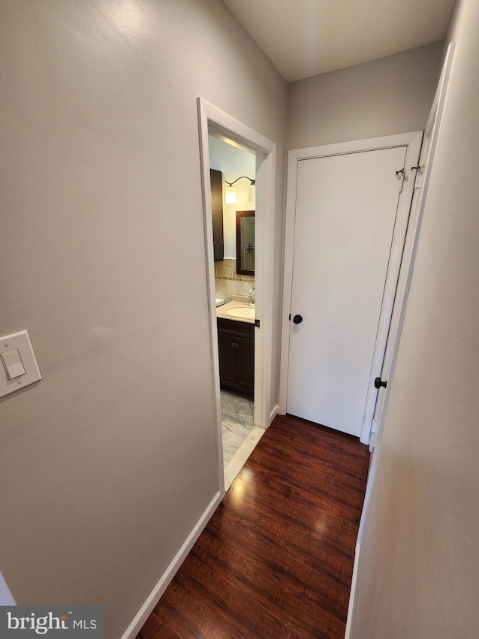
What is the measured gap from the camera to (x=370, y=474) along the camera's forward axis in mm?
1443

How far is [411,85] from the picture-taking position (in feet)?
4.65

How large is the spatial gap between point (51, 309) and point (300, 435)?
2028mm

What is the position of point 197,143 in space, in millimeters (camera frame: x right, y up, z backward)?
(-169, 712, -1051)

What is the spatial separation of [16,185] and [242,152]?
2340 millimetres

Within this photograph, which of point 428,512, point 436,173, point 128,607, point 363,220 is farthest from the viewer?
point 363,220

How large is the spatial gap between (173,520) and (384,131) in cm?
238

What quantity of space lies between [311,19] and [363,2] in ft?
0.72

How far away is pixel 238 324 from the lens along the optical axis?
2.32 metres

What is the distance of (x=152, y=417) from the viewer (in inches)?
40.4

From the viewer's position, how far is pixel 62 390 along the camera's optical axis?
72 centimetres

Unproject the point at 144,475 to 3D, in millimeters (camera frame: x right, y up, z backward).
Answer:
(-378, -623, -1032)

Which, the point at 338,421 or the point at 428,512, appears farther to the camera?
the point at 338,421

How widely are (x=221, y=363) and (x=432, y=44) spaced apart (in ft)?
8.18

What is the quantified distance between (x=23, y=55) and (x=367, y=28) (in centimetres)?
153

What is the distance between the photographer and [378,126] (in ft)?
5.01

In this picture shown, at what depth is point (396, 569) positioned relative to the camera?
1.66 feet

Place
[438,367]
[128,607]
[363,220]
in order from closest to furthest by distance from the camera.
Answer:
[438,367] → [128,607] → [363,220]

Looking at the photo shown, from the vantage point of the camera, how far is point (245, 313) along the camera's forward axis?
262cm

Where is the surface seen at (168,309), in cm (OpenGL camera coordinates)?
(-28, 4, -104)

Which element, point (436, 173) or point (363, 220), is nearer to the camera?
point (436, 173)

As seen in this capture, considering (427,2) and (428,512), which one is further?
(427,2)

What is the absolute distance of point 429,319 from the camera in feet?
1.93
